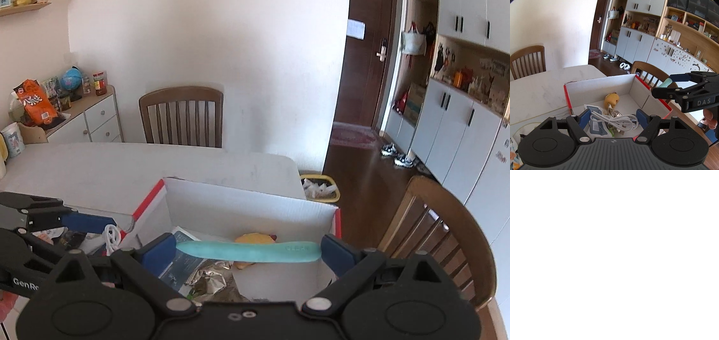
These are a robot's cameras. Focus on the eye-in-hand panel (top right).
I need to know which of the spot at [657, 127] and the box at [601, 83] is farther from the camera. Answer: the box at [601, 83]
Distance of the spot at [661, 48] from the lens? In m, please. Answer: roughly 1.613 meters
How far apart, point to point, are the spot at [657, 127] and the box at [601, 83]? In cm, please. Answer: roughly 28.1 centimeters
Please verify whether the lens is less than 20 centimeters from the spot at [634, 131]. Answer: no
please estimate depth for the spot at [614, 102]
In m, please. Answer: roughly 0.343 meters
